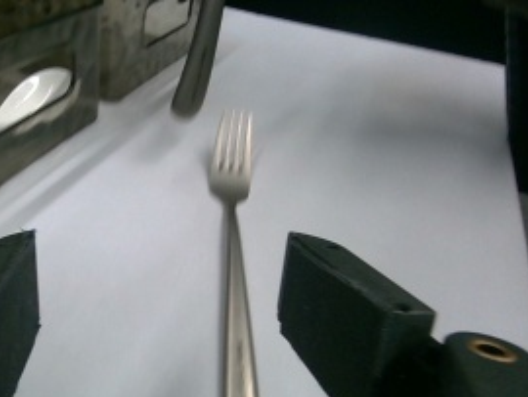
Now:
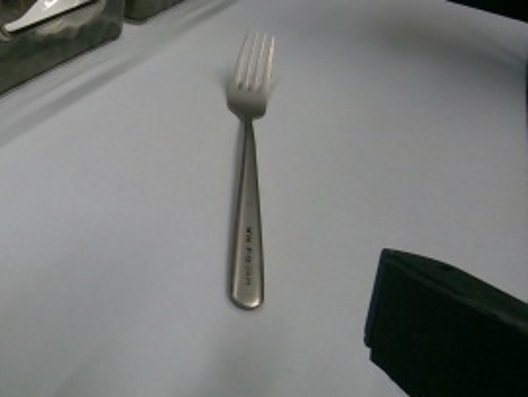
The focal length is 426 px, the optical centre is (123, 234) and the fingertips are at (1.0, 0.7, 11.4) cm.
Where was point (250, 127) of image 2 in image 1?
[234, 215]
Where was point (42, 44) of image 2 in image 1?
[15, 143]
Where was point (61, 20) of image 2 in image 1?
[33, 119]
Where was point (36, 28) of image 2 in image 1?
[7, 131]
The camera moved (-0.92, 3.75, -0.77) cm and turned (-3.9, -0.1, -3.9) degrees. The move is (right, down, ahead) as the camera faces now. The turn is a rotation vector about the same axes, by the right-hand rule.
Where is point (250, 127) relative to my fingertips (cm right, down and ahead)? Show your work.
Match in image 1: (234, 215)
Lens distortion: small
With the camera's turn undone = (234, 215) rotated by (3.9, 0.1, 3.9) degrees = (237, 194)
Parallax in y = 194 - 127 = 67 px
Pixels from centre = 194 - 234 = -40 px
Depth = (focal length * move down - pixels from centre * move ahead) / parallax = (426 * 3.75 - (-40) * (-0.77)) / 67 = (1597.5 - 30.8) / 67 = 1566.7 / 67 = 23.4 cm
Right of the camera = (x - centre x) * depth / focal length = (250 - 123) * 23.4 / 426 = 7.0 cm
Down from the camera = (y - centre y) * depth / focal length = (127 - 234) * 23.4 / 426 = -5.9 cm
Offset = (right, down, depth) - fingertips = (7.0, -5.9, 23.4) - (1.0, 0.7, 11.4) = (6.0, -6.6, 12.0) cm
Between the fingers? no
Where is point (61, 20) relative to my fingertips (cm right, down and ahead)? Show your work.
Match in image 1: (33, 119)
Lens distortion: small
With the camera's turn undone = (33, 119) rotated by (3.9, 0.1, 3.9) degrees = (41, 81)
Parallax in y = 81 - 20 = 61 px
Pixels from centre = 81 - 234 = -153 px
Depth = (focal length * move down - pixels from centre * move ahead) / parallax = (426 * 3.75 - (-153) * (-0.77)) / 61 = (1597.5 - 117.81) / 61 = 1479.69 / 61 = 24.3 cm
Right of the camera = (x - centre x) * depth / focal length = (61 - 123) * 24.3 / 426 = -3.5 cm
Down from the camera = (y - centre y) * depth / focal length = (20 - 234) * 24.3 / 426 = -12.2 cm
Offset = (right, down, depth) - fingertips = (-3.5, -12.2, 24.3) - (1.0, 0.7, 11.4) = (-4.5, -12.9, 12.9) cm
Between the fingers? no
